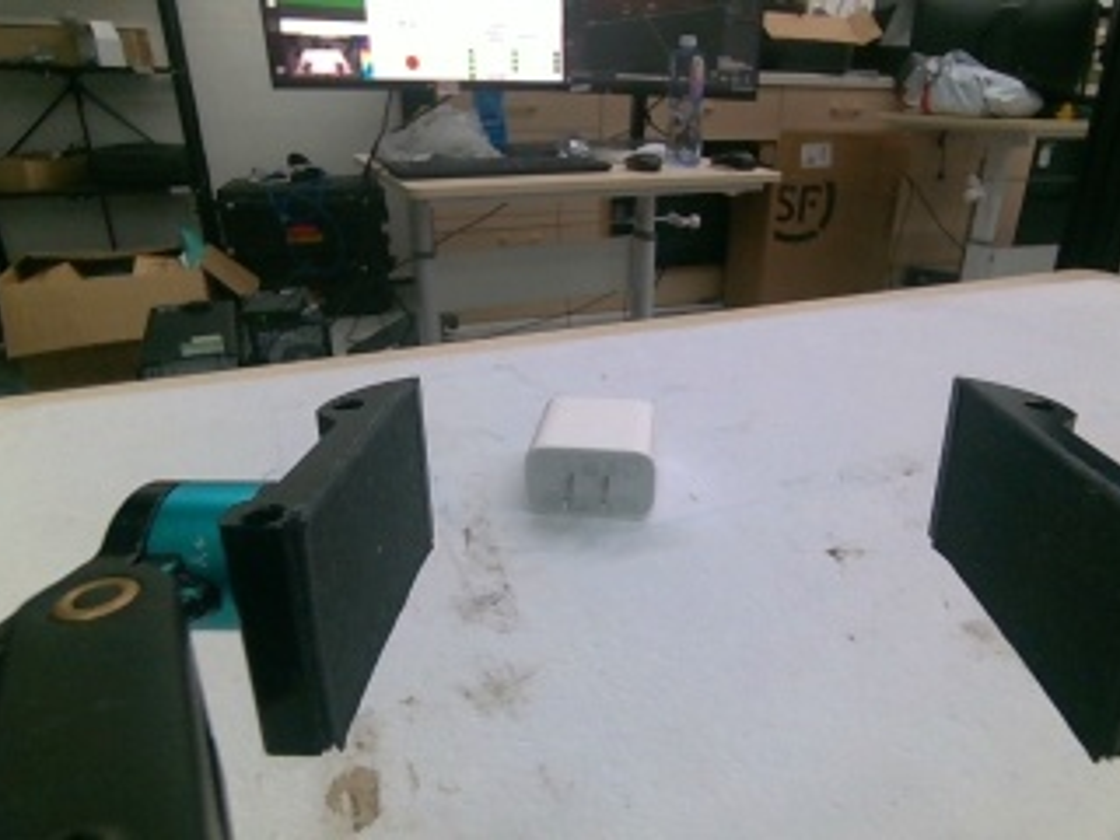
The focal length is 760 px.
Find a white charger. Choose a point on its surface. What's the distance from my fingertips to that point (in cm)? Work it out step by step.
Where the fingertips would meet: pixel (686, 462), depth: about 11.2 cm
White charger: pixel (593, 456), depth: about 26.7 cm
Forward = object depth - fingertip depth = 26.7 - 11.2 = 15.5 cm
Right of the fingertips: about -1.8 cm
Down from the fingertips: about 0.7 cm
Total distance = sqrt(forward^2 + right^2 + down^2) = sqrt(15.5^2 + (-1.8)^2 + 0.7^2) = 15.6 cm
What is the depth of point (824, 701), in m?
0.197
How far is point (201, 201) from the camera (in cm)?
255.7
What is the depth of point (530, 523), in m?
0.273
